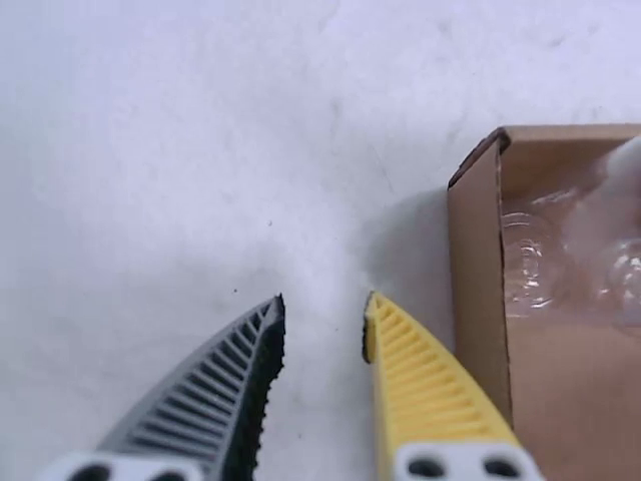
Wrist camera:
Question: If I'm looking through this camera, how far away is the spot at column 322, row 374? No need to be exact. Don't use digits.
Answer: Fifteen centimetres

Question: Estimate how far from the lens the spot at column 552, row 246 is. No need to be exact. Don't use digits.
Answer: Sixteen centimetres

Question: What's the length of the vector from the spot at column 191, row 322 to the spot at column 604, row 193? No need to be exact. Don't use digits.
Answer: Fifteen centimetres

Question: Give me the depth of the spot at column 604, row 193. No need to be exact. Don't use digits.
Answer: Sixteen centimetres

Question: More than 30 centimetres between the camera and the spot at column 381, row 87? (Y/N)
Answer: N

